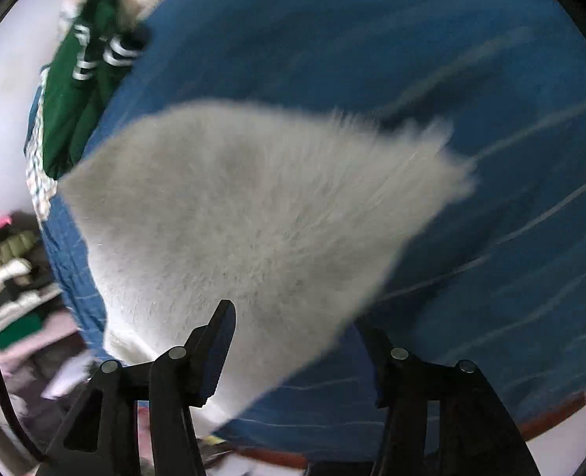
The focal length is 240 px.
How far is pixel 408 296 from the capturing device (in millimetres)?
118

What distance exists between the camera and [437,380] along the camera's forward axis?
2.40 inches

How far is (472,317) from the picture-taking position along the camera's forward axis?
0.104 meters

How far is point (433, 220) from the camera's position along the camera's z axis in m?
0.106

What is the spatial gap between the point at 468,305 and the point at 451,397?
0.070 metres

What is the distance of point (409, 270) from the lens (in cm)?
11.6

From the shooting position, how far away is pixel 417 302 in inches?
4.59

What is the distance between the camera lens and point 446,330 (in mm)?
112

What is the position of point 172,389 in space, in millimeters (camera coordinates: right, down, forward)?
(-35, 44, 55)

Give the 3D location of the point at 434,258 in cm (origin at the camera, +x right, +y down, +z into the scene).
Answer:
(7.2, 1.0, 10.9)

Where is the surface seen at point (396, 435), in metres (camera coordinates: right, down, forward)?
(0.027, 0.050, 0.042)

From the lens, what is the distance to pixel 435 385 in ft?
0.196

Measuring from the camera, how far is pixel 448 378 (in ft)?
0.197

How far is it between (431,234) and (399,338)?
0.205 ft
